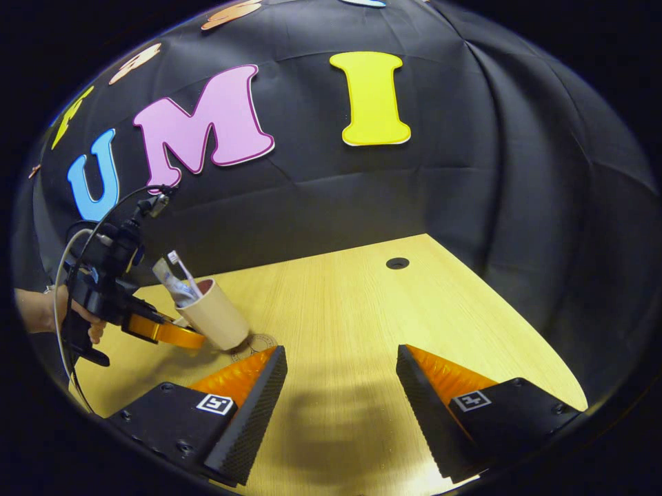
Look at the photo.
- estimated depth of the pale wooden desktop at (x=358, y=310): 36.5 centimeters
- additional distance the surface at (x=378, y=154) beyond the surface at (x=209, y=398): 40.8 centimeters
- lens-to-surface at (x=438, y=221) distance: 57.2 centimeters
